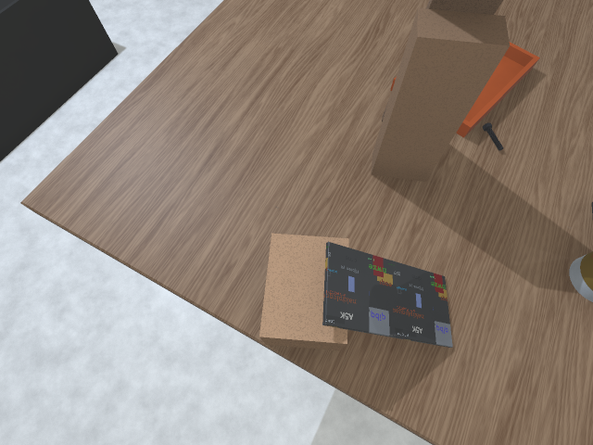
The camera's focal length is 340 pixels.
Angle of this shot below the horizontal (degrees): 64
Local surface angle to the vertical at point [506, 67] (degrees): 90
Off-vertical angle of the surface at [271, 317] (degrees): 90
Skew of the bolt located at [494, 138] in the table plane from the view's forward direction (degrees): 13
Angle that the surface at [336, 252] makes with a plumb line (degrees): 60
